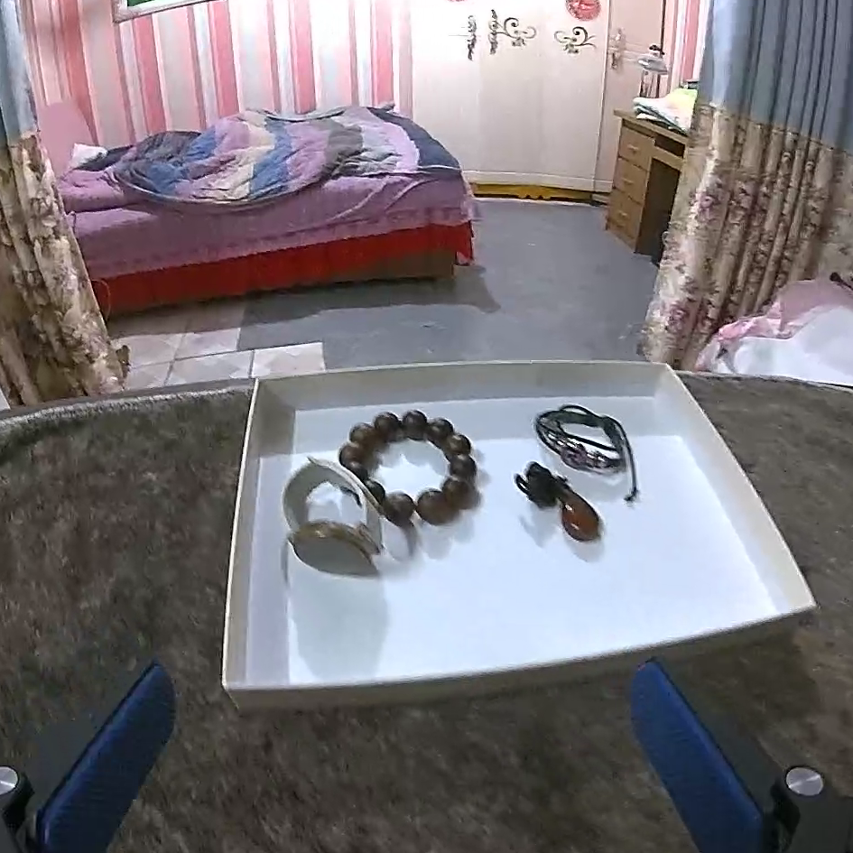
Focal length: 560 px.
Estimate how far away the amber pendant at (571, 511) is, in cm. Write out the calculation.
Actual size ~ 6.4 cm
Edges: (525, 470), (600, 538)
Size in the image = sqrt((600 - 525)**2 + (538 - 470)**2) = 101 px
Distance from the camera = focal length * actual size / size in the image = 560 * 6.4 / 101 = 35.5 cm
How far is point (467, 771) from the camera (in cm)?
24.4
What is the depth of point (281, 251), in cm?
194.9
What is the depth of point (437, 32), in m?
2.33
